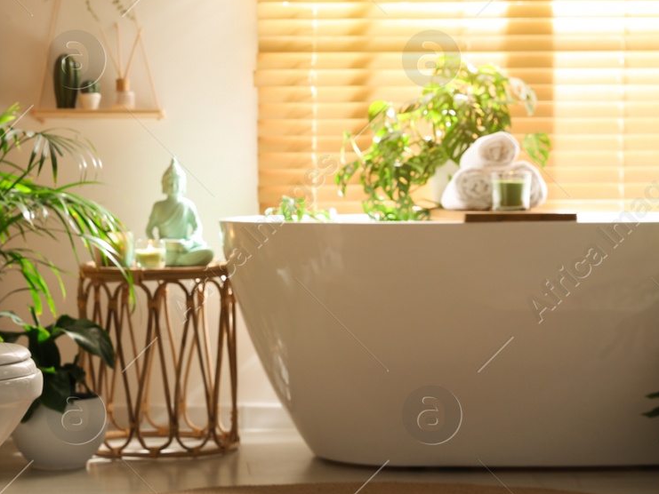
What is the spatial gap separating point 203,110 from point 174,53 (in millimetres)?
205

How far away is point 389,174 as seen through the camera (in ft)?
12.0

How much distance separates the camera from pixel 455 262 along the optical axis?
3.08 metres

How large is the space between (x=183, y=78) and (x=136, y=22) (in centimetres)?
23

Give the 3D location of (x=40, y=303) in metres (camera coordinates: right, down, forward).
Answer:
(-0.77, 0.15, 3.12)

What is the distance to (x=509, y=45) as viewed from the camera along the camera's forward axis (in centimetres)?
394

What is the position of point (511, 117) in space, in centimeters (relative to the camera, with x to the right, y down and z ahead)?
(59, -42, 391)

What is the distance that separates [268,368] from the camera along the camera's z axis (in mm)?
3303

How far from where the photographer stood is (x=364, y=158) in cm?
369

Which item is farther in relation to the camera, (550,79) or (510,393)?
(550,79)

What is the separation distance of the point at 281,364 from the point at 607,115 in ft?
4.86

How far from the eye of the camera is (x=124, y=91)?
3684 mm

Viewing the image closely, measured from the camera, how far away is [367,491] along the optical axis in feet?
9.83

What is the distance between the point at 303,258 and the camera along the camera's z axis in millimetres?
3110

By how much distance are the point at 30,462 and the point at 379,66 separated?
1677 mm

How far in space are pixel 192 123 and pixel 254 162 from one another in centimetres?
24

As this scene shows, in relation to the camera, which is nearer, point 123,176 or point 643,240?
point 643,240

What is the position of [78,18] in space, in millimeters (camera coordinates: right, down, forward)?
(-804, -734, 3765)

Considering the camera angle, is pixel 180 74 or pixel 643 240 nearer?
pixel 643 240

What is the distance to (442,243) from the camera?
3.07 meters

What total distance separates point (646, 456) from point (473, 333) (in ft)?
2.02
